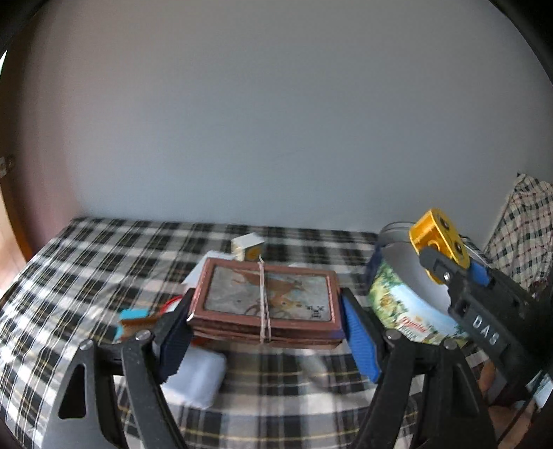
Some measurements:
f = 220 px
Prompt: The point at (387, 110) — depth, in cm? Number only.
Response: 32.5

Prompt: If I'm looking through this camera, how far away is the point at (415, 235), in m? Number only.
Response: 0.149

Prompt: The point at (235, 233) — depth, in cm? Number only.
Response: 38.9

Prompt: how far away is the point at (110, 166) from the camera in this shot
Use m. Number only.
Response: 0.342

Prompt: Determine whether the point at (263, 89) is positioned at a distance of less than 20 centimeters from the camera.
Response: no

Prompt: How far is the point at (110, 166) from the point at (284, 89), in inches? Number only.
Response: 14.8

